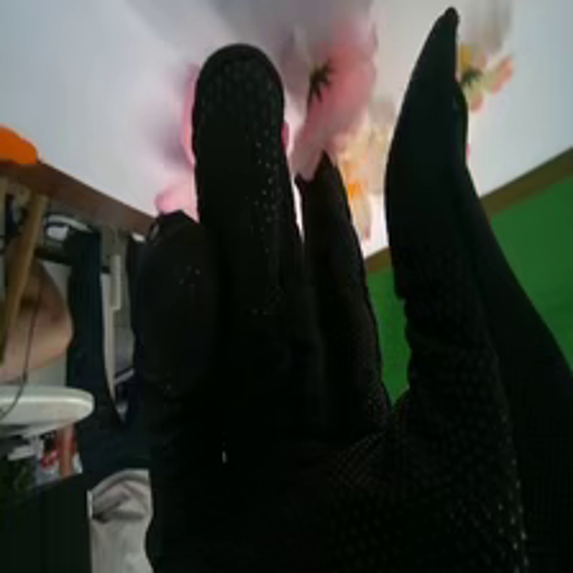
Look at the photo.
By what amount is the surface at 535,65 deeper than the surface at 177,106 (centimetres)? No need to be exact.
Answer: Around 3 cm deeper.
distance camera the surface at 377,52
(in centimetres) No need to be exact.
Answer: It's about 15 cm away.
what is distance of the surface at 139,157 to the camera
(in centimetres) No need to be exact.
Answer: It's 16 cm away.
What's the depth of the surface at 400,42 in this frame (centimetres)? No need to be exact.
Answer: It's 14 cm away.
Tell me how far into the scene the surface at 326,42 sits, measured from the camera. (in centimetres) No need to be exact.
Answer: Its depth is about 14 cm.
Estimate depth: the surface at 479,49. (in centimetres) No need to be exact.
Answer: It's 16 cm away.
